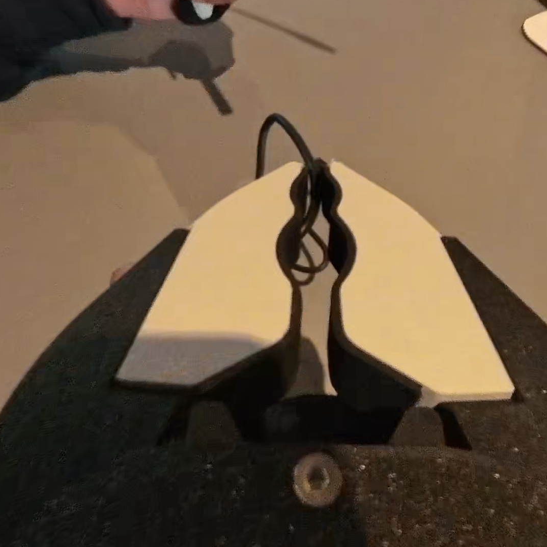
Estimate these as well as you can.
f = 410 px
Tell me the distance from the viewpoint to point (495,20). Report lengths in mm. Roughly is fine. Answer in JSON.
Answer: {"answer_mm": 364}
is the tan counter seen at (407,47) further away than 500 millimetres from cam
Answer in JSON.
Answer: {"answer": false}
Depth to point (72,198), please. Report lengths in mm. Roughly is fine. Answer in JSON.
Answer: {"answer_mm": 278}
